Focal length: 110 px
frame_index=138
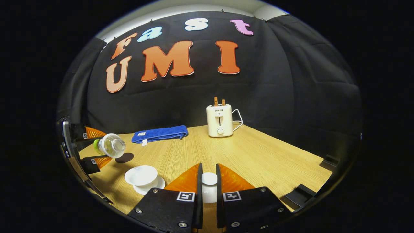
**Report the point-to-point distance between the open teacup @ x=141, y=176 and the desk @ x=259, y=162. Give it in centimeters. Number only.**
31.7

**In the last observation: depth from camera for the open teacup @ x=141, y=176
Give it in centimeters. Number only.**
15.4

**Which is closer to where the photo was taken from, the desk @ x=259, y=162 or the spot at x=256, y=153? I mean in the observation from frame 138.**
desk @ x=259, y=162

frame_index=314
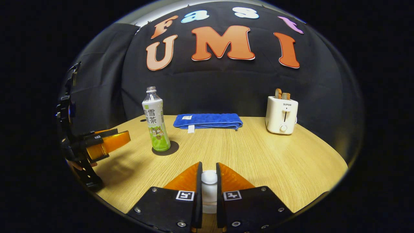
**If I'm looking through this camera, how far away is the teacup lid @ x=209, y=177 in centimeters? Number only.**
11.0

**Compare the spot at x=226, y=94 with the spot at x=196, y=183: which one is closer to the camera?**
spot at x=196, y=183

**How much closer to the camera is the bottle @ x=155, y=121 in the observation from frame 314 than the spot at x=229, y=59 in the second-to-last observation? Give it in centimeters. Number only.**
39.0

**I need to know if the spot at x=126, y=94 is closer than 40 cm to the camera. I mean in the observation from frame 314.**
No

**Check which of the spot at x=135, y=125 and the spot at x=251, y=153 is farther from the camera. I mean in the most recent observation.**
spot at x=135, y=125

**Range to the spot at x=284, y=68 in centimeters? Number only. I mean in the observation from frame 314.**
46.3

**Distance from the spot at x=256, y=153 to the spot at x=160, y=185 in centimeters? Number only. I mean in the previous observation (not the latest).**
31.9

